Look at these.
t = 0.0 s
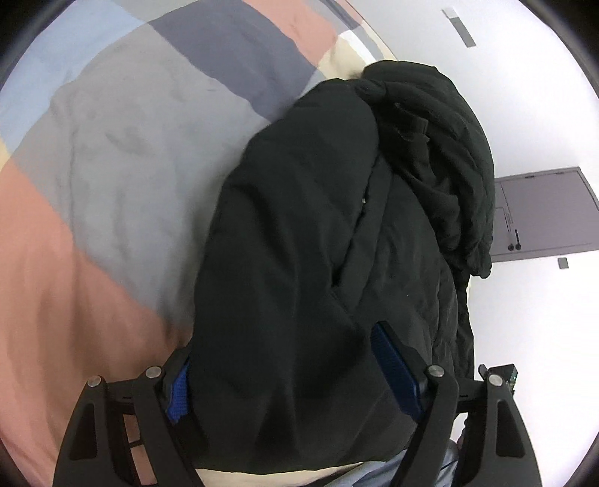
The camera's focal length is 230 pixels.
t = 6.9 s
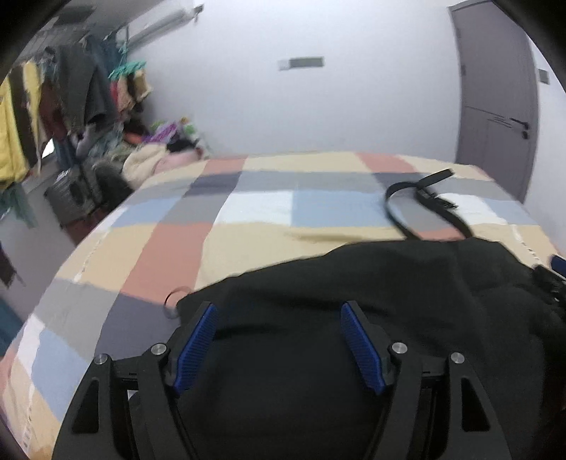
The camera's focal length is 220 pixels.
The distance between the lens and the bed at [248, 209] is fifty-three centimetres.
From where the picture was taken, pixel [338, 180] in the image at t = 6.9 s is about sixty-one centimetres away.
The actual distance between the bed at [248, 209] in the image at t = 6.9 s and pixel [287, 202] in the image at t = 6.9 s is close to ten centimetres.
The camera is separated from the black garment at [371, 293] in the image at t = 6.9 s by fifteen centimetres.
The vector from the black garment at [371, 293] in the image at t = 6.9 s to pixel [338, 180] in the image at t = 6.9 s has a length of fifty-two centimetres.
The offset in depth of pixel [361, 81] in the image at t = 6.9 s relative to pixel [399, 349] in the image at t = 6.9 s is one hundred thirteen centimetres.
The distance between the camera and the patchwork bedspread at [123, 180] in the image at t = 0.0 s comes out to ten centimetres.
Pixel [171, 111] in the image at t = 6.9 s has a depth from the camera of one hundred forty-eight centimetres.
